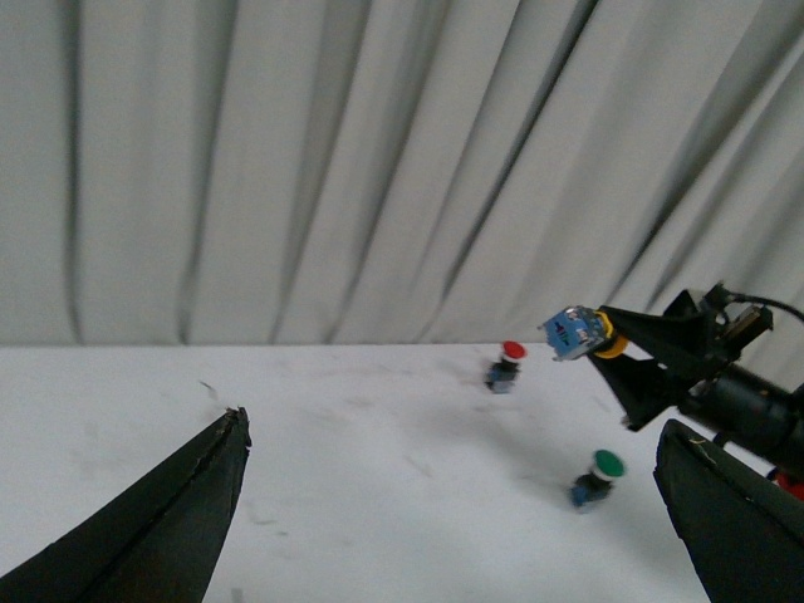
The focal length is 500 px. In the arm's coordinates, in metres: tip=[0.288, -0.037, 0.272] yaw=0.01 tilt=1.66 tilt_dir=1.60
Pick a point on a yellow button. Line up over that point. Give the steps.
Yellow button: at (581, 334)
Where the gripper would land: below the image
Error right in the image: about 0.141 m
Error up in the image: about 0.233 m
Image right, in the arm's axes = (cos(yaw), sin(yaw)) = (cos(0.01), sin(0.01)) = (1.000, 0.010)
Image up, in the arm's axes = (-sin(yaw), cos(yaw)) = (-0.010, 1.000)
Move = error right * image right + error up * image up = 0.141 * (1.000, 0.010) + 0.233 * (-0.010, 1.000) = (0.139, 0.234) m
New position = tip + move = (0.288, -0.037) + (0.139, 0.234) = (0.427, 0.197) m
Length of the move = sqrt(0.139^2 + 0.234^2) = 0.272 m
Lined up before the move (within 0.02 m)? 0.272 >= 0.02, so no
